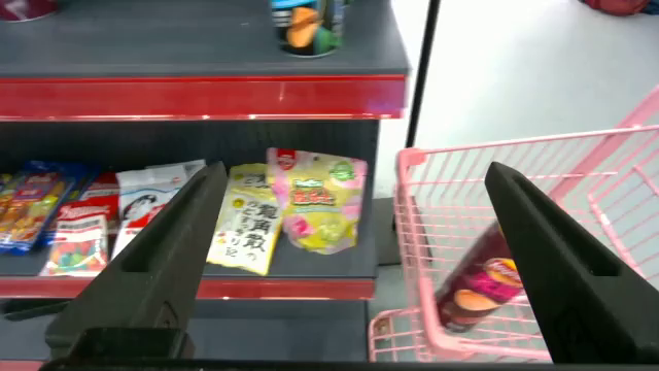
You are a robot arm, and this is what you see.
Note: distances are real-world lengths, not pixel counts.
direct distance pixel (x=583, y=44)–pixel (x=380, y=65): 2.703 m
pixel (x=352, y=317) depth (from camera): 0.952 m
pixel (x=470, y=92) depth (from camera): 1.941 m
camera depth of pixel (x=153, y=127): 0.734 m
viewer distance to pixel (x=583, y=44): 2.257 m
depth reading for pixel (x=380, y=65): 0.315 m
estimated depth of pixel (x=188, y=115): 0.329 m
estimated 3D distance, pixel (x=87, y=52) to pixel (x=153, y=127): 0.403 m
